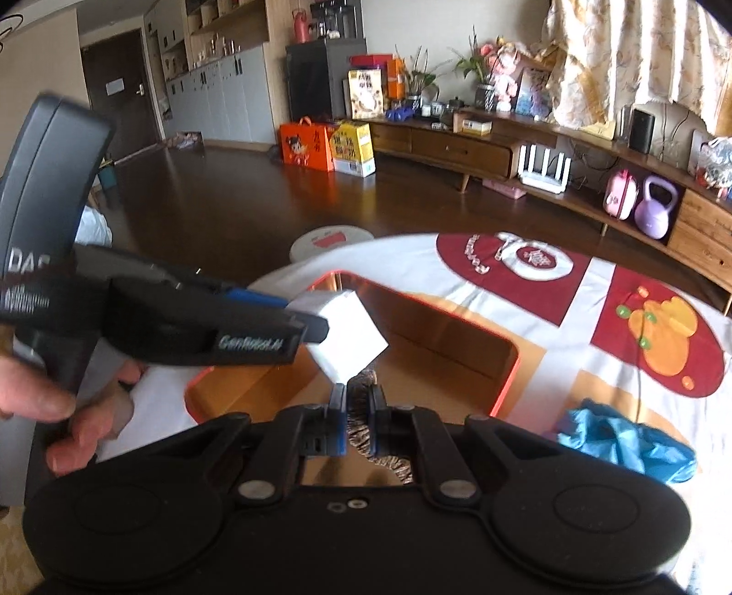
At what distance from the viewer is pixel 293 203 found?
1.80 metres

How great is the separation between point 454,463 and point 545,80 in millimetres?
1899

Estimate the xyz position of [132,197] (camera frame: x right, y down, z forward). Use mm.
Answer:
(-1985, -1009, 2395)

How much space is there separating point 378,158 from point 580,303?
6.601ft

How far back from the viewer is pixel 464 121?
1.47 m

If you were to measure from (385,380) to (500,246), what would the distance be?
0.903 ft

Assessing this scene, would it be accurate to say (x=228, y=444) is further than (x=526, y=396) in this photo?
No

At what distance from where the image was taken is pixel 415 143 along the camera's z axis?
1709 millimetres

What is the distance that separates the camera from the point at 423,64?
1.68 m

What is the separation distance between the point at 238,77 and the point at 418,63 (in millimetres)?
1653

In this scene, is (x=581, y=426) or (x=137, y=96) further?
(x=137, y=96)

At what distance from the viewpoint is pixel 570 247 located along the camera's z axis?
1.30 m

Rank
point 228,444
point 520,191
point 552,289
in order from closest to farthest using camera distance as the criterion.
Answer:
point 228,444 → point 552,289 → point 520,191

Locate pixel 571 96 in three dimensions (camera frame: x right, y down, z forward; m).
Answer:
(1.014, -1.028, 1.145)

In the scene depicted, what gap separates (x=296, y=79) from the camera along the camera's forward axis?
6.419 feet

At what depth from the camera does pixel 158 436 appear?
0.26 meters

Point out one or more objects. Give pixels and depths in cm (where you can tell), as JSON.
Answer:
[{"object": "white packet", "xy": [350, 339], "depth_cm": 22.9}, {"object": "tin", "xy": [506, 366]}]

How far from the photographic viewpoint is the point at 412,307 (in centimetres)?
28.8
